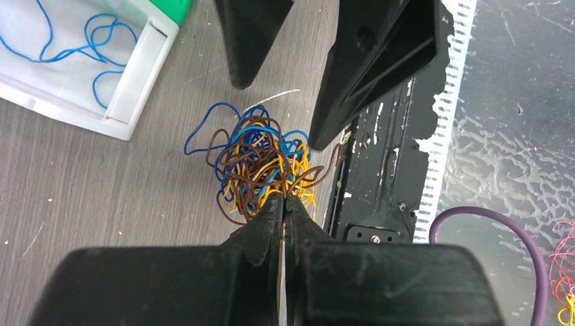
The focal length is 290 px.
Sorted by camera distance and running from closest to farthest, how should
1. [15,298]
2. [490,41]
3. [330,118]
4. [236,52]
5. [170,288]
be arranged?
[170,288]
[330,118]
[236,52]
[15,298]
[490,41]

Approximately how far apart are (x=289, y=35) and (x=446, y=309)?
1.105ft

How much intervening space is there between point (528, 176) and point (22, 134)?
59.7 centimetres

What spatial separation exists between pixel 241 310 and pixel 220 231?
290 millimetres

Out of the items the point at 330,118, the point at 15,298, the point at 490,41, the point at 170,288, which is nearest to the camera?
the point at 170,288

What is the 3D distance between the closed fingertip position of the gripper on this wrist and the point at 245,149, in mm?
59

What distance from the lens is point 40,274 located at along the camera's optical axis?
29.0 cm

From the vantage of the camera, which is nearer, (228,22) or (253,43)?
(228,22)

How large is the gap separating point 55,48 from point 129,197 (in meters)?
0.160

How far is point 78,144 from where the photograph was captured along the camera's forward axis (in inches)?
11.46

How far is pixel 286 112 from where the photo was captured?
330 mm

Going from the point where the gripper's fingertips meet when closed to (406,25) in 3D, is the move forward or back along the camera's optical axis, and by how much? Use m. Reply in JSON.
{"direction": "back", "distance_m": 0.021}

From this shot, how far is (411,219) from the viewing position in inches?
14.23

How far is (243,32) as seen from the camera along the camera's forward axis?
16.4 cm

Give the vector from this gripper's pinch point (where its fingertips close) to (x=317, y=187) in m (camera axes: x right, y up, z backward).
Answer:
(0.038, -0.009, -0.192)

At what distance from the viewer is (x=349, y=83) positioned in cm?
12.0

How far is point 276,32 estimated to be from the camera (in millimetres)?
186

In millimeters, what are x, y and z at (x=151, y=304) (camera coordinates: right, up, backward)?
(-14, -15, -31)

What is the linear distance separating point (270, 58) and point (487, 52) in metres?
0.280

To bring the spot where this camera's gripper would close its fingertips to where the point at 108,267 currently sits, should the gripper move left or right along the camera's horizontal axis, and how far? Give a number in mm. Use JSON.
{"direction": "left", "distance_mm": 18}

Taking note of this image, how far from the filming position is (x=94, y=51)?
288 millimetres

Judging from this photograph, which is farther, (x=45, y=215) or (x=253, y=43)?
(x=45, y=215)

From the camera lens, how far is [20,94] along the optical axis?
0.213 meters

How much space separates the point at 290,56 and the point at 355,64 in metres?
0.233

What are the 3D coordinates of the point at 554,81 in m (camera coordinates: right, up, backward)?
(0.364, 0.113, -0.394)

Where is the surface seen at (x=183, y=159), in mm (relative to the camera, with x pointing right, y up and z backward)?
(-110, 5, -311)

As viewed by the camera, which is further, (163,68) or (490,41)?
(490,41)
